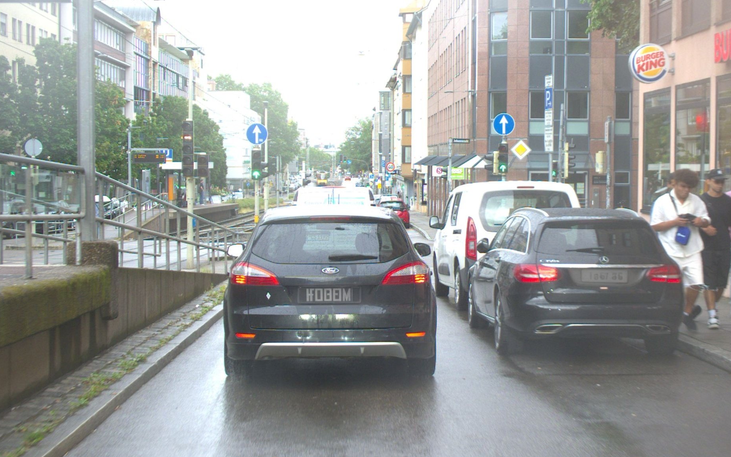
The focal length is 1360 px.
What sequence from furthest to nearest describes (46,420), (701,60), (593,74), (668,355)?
(593,74)
(701,60)
(668,355)
(46,420)

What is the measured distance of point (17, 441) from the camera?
26.6ft

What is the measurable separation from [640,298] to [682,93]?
10.6 metres

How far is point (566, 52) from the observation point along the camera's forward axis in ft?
185

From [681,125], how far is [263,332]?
13.4 metres

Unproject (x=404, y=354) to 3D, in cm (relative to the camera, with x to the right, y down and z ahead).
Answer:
(30, 97, 1054)

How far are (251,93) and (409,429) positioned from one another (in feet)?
91.7

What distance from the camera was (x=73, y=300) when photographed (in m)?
10.3

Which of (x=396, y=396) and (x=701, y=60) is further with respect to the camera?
(x=701, y=60)

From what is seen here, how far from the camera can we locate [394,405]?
1063cm

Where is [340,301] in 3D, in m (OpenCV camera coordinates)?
(-0.20, 0.57, 10.59)

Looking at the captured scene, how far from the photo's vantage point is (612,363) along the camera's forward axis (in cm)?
1269

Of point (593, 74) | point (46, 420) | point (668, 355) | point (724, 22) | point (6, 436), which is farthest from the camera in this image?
point (593, 74)

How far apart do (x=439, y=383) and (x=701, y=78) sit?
11548mm

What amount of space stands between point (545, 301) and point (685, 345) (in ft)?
5.00

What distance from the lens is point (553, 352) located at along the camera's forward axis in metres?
12.6

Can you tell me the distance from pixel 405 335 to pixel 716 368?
11.7ft

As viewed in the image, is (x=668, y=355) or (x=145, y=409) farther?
(x=668, y=355)

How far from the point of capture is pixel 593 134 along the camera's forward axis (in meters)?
56.5

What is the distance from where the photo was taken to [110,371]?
1155 cm

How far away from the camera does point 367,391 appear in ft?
35.2

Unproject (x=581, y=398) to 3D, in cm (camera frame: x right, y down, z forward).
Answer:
(171, 134, 1071)

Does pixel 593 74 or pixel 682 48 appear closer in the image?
pixel 682 48
